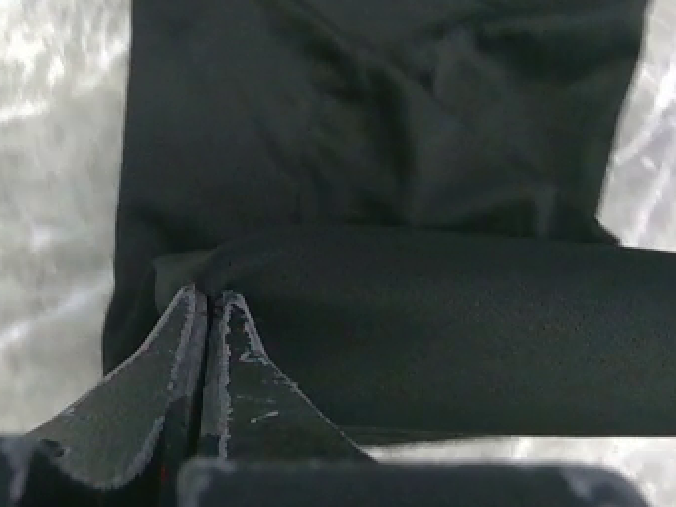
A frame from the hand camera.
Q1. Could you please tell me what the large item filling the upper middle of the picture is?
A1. It is a piece of dark, wrinkled fabric.

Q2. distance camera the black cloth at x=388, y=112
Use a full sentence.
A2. Along the camera's viewing axis, the black cloth at x=388, y=112 is 314 millimetres out.

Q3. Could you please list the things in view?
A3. Black cloth, gripper fingers, pale shiny surface.

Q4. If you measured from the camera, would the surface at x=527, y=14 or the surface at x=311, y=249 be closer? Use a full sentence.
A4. Between the surface at x=527, y=14 and the surface at x=311, y=249, the lens is nearest to the surface at x=311, y=249.

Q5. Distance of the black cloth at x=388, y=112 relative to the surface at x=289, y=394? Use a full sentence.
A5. The distance of the surface at x=289, y=394 from the black cloth at x=388, y=112 is about 233 millimetres.

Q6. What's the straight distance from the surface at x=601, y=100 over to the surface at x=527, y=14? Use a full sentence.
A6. The surface at x=601, y=100 and the surface at x=527, y=14 sit about 54 millimetres from each other.

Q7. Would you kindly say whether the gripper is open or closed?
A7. Closed, or nearly so.

